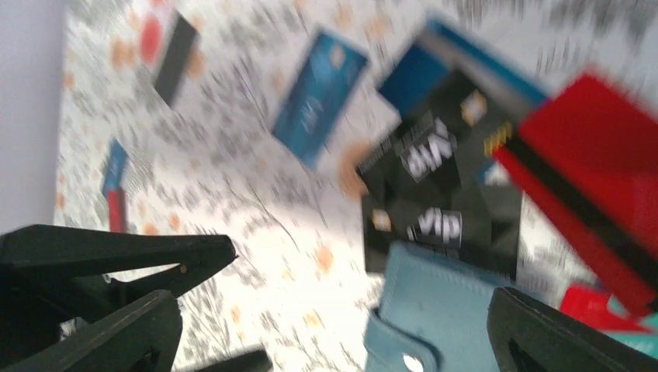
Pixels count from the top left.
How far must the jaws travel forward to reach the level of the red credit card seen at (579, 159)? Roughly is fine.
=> 6 cm
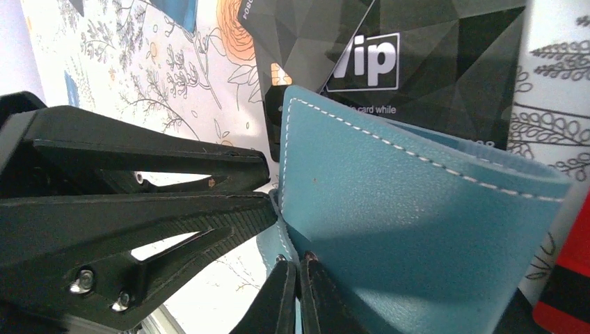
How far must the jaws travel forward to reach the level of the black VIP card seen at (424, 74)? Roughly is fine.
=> 1 cm
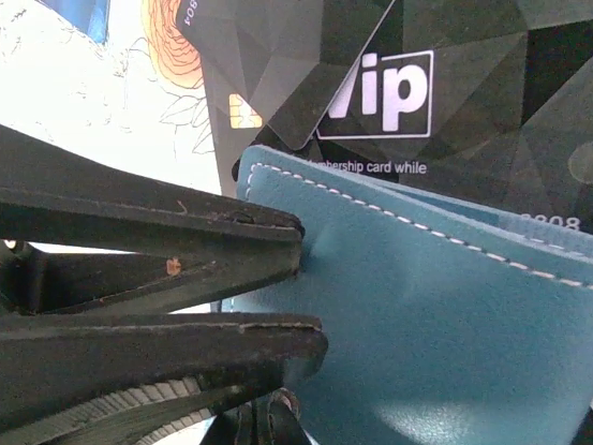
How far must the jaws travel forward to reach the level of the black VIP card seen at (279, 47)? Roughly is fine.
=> 4 cm
